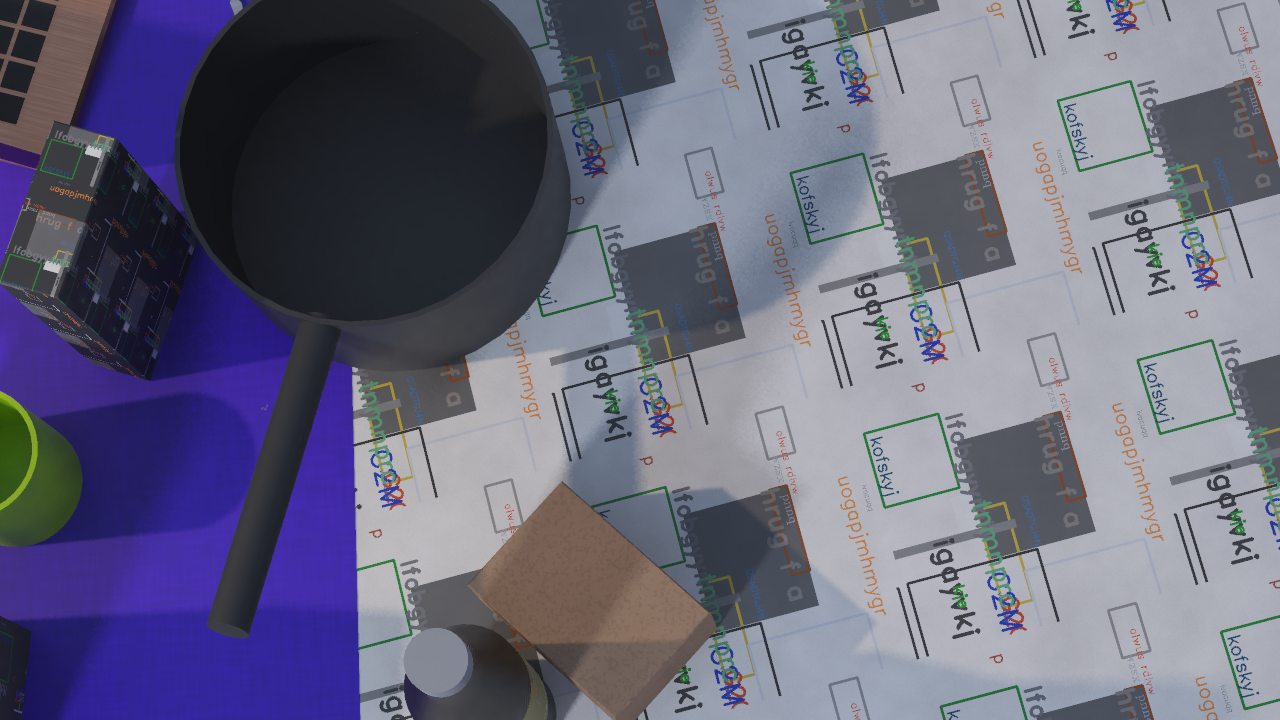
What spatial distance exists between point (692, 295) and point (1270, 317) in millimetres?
313

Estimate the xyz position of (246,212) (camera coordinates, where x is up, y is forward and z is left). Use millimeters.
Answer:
(83, 1649, 220)

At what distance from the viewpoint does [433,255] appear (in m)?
1.635

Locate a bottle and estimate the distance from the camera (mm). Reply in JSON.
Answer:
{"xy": [472, 678], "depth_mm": 1375}

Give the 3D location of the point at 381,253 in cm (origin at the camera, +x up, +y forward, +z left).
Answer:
(5.9, 163.7, 14.4)

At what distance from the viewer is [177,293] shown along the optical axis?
5.380 feet

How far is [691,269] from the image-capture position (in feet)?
5.331

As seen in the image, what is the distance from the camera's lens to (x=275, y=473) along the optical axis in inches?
58.39

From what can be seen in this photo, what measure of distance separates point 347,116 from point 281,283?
0.102 m

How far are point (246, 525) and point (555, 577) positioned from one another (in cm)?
16.6

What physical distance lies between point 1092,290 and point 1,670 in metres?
0.619

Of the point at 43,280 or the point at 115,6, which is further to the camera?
the point at 115,6

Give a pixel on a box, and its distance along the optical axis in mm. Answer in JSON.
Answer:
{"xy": [593, 605], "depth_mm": 1526}

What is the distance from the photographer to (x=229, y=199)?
1.646 m

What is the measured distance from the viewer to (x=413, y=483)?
161.0 centimetres

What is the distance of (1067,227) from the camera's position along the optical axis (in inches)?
63.49

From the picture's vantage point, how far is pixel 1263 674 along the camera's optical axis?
1549 millimetres

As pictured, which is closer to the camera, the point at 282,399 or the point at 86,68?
the point at 282,399
